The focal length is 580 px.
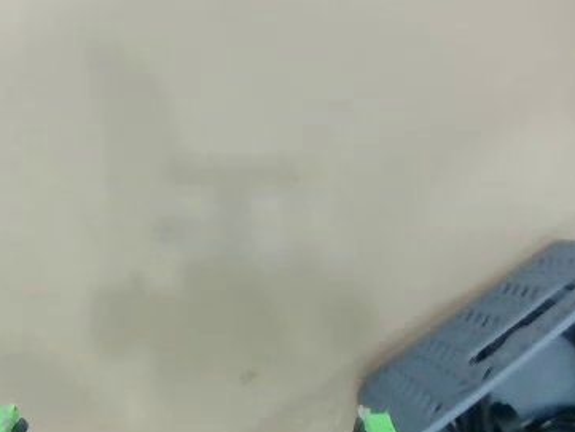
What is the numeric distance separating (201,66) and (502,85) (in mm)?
215

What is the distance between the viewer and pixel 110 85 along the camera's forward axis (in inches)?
14.16

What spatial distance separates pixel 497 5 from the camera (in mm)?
399

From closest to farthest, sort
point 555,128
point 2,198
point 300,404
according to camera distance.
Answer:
point 2,198 → point 300,404 → point 555,128

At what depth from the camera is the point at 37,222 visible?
0.352 m

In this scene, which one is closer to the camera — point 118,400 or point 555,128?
point 118,400

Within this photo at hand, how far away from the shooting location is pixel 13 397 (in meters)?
0.348

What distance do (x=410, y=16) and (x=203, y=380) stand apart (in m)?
0.287

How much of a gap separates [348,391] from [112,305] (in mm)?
168

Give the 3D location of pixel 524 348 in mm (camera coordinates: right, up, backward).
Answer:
(123, -65, -275)

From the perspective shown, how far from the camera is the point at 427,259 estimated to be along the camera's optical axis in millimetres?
389

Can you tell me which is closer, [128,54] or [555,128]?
[128,54]

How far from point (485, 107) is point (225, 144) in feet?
0.611

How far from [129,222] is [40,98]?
103 mm

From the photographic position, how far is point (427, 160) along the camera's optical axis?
0.390 meters

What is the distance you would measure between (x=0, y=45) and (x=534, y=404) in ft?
1.514

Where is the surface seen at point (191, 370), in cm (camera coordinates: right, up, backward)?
(-6.2, -10.1, -36.6)

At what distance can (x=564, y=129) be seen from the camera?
406mm

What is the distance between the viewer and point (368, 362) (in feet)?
1.256

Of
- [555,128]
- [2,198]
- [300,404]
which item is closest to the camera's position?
[2,198]

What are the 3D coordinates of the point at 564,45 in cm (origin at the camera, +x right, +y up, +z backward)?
(21.8, 13.6, -40.7)

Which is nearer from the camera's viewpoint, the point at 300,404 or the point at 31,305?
the point at 31,305

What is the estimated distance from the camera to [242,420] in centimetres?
37.0
